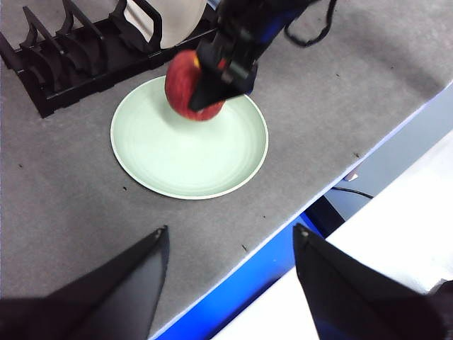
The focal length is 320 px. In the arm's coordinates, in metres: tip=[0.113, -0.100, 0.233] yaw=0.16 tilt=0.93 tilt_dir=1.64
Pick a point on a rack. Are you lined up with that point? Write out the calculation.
Rack: pixel (64, 57)
Where the gripper would land, going straight down: (202, 320)
Gap right in the image ≈ -0.185 m
Gap up in the image ≈ 0.280 m
Image right, in the arm's axes = (cos(yaw), sin(yaw)) = (cos(0.16), sin(0.16)) = (0.987, 0.159)
Image up, in the arm's axes = (-sin(yaw), cos(yaw)) = (-0.159, 0.987)
Move = gap right × image right + gap up × image up = -0.185 × (0.987, 0.159) + 0.280 × (-0.159, 0.987) = (-0.227, 0.247) m
New position = tip + move = (0.113, -0.100) + (-0.227, 0.247) = (-0.114, 0.147) m
Distance to move = √((-0.227)² + 0.247²) = 0.335 m
Lined up (within 0.02 m)? 0.335 ≥ 0.02, so no
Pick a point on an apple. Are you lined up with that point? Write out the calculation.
Apple: pixel (185, 89)
Where the gripper would land, going straight down: (202, 320)
Gap right in the image ≈ -0.036 m
Gap up in the image ≈ 0.226 m
Image right, in the arm's axes = (cos(yaw), sin(yaw)) = (cos(0.16), sin(0.16)) = (0.987, 0.159)
Image up, in the arm's axes = (-sin(yaw), cos(yaw)) = (-0.159, 0.987)
Move = gap right × image right + gap up × image up = -0.036 × (0.987, 0.159) + 0.226 × (-0.159, 0.987) = (-0.071, 0.217) m
New position = tip + move = (0.113, -0.100) + (-0.071, 0.217) = (0.042, 0.117) m
Distance to move = √((-0.071)² + 0.217²) = 0.228 m
Lined up (within 0.02 m)? 0.228 ≥ 0.02, so no
